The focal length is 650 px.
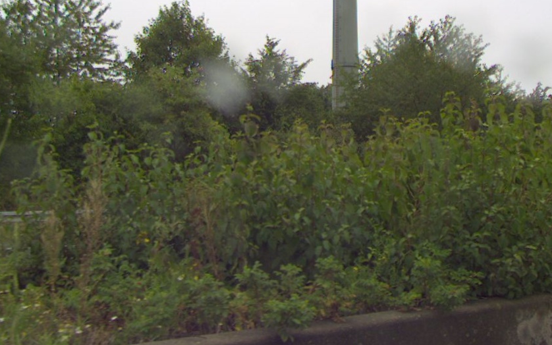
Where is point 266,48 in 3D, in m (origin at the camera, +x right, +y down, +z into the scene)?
(-0.56, -6.77, 36.76)

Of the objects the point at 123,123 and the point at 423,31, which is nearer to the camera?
the point at 123,123

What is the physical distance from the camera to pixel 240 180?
3.62 meters

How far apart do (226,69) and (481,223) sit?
3126 centimetres

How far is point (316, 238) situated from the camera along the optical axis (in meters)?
3.34

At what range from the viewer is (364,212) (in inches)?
151

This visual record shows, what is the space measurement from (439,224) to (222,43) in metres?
35.4

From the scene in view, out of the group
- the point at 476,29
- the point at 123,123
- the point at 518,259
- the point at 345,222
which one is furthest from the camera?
the point at 476,29

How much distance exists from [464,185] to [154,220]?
1764 mm

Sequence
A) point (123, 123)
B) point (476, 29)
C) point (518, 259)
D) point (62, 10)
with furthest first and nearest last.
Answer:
1. point (476, 29)
2. point (62, 10)
3. point (123, 123)
4. point (518, 259)

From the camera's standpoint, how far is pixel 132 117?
24020 mm

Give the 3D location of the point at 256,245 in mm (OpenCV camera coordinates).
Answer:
(-110, 383, 3567)

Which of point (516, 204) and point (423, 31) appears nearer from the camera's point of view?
point (516, 204)

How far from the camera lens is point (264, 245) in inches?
141

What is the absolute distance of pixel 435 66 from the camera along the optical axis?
1258 inches

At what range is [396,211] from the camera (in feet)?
13.7

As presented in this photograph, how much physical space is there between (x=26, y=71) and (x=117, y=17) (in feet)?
29.1

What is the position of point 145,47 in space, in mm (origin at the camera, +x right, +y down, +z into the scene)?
(-7040, -6524, 34680)

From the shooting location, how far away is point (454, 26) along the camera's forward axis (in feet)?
109

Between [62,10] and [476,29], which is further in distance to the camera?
[476,29]

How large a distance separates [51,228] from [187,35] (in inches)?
1263

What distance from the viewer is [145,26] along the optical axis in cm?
3496

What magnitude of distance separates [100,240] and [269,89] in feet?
104
